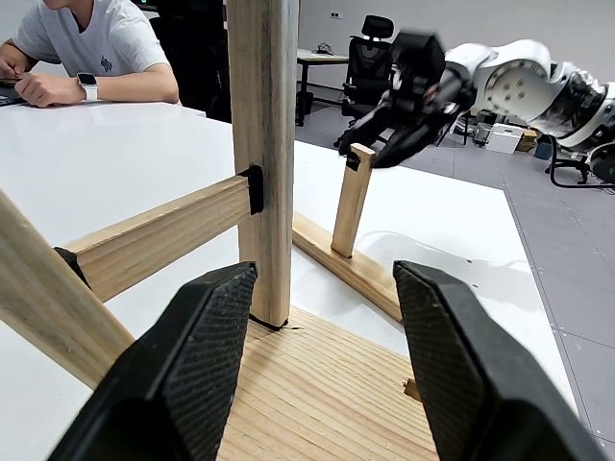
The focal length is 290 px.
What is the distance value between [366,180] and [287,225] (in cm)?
11.2

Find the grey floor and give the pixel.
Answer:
(568,317)

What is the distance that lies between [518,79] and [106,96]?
0.90m

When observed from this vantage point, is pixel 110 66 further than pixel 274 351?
Yes

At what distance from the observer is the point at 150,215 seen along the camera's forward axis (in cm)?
12.6

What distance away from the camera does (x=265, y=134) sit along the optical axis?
165 mm

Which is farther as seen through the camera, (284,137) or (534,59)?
(534,59)

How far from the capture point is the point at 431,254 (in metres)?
0.39

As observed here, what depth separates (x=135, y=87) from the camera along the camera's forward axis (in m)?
0.78

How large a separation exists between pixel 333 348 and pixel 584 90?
356 mm

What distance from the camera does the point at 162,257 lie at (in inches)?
5.19

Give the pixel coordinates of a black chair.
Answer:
[369, 42]

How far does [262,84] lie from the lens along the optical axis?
15.1cm

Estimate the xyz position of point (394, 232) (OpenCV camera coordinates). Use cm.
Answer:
(11.2, -2.5, 42.5)

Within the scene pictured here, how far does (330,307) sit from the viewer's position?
11.40 inches

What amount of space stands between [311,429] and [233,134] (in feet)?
0.60

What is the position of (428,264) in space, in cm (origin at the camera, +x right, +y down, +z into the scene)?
(14.1, 1.9, 37.2)

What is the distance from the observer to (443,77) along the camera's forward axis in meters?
0.28

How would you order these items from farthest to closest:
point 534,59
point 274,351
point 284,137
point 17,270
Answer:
point 534,59, point 274,351, point 284,137, point 17,270
